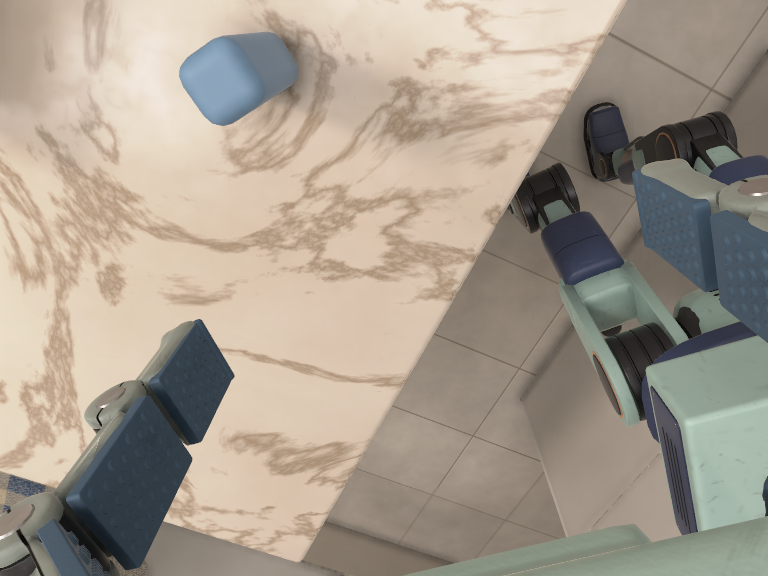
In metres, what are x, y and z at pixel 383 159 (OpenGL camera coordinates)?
(-0.001, 0.130, -0.546)

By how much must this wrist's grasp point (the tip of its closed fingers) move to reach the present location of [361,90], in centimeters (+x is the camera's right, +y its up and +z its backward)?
(-3.1, 18.8, -34.7)

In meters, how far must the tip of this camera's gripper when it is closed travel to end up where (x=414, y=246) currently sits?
0.421

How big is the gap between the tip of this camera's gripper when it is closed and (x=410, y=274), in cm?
43.4

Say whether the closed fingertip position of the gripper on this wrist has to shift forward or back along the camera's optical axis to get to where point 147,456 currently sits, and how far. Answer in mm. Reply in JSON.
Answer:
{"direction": "back", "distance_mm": 37}

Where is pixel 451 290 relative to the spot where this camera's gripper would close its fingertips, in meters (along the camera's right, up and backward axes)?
(0.067, -0.005, -0.441)

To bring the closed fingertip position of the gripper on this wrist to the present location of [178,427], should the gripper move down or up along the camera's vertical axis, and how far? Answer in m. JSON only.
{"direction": "down", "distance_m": 0.042}

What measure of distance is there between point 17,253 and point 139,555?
60.1 cm

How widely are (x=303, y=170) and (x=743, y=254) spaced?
0.485 metres

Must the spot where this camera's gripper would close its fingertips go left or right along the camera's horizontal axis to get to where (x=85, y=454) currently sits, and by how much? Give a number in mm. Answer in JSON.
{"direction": "left", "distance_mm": 80}

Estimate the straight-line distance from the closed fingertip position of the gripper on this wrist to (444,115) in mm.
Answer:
397

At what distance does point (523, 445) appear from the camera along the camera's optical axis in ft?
5.956

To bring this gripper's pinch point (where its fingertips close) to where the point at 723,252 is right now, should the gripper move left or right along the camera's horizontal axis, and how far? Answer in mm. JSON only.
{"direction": "right", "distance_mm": 63}

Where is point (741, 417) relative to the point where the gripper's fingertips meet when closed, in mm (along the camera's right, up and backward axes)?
(270, -103, -252)

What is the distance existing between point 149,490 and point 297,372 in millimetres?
539

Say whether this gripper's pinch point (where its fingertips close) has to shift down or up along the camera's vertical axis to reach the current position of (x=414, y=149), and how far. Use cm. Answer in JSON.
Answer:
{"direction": "up", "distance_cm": 13.7}

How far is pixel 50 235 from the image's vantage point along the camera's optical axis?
588 millimetres

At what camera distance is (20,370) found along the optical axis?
2.195 ft

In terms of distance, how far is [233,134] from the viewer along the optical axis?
538mm

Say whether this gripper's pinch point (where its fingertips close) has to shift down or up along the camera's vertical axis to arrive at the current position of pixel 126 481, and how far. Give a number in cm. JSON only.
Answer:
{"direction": "down", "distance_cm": 4.6}
